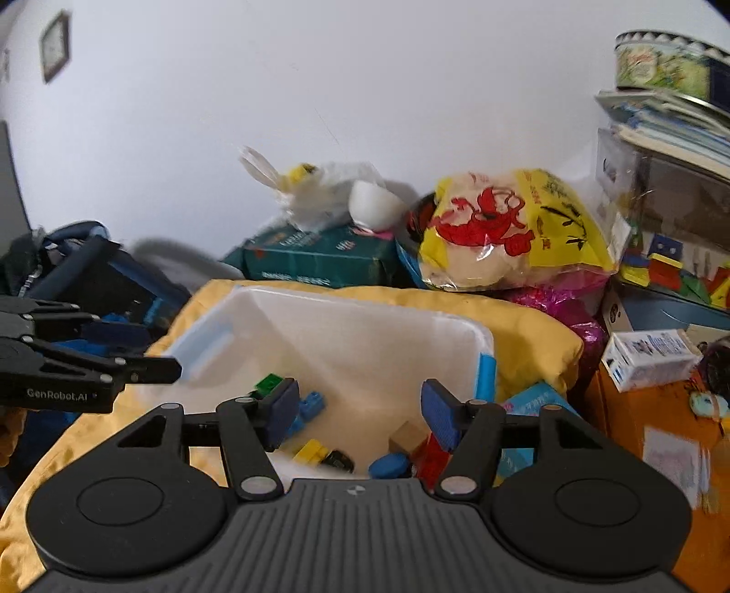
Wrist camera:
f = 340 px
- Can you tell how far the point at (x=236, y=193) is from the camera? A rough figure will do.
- about 0.76m
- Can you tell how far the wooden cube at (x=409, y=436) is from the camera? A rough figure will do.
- about 0.32m
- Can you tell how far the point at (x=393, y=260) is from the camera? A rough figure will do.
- about 0.54m
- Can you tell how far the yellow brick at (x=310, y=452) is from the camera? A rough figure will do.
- about 0.31m
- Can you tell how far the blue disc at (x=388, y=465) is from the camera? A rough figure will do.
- about 0.29m
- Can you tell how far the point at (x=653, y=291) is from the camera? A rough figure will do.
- about 0.29m
